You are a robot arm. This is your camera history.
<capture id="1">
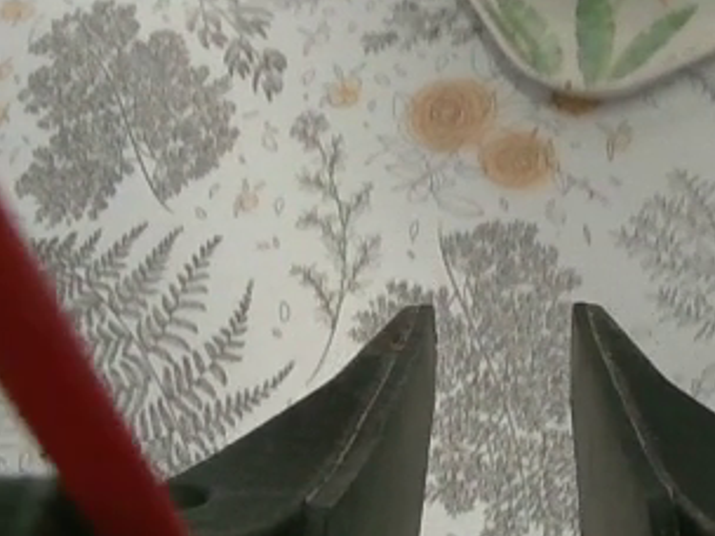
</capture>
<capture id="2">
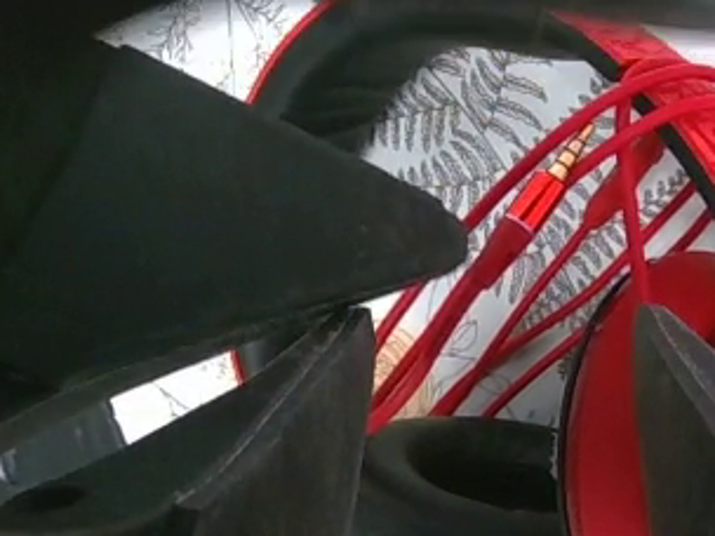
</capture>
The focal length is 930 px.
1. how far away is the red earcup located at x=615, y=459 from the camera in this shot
Approx. 16.0 centimetres
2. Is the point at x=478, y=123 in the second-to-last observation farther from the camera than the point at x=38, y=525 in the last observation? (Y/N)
Y
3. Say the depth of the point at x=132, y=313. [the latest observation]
Approx. 12.2 centimetres
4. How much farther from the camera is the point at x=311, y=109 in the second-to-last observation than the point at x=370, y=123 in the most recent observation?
14.9 centimetres
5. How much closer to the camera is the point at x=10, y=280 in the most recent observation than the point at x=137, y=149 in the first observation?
32.5 centimetres
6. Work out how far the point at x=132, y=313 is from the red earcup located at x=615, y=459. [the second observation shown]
Approx. 8.7 centimetres
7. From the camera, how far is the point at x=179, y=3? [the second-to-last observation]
Approx. 48.8 centimetres
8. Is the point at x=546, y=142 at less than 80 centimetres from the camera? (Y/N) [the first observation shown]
Y
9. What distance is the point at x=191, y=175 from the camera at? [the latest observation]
Approx. 13.5 centimetres
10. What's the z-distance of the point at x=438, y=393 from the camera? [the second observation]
Approx. 27.4 centimetres
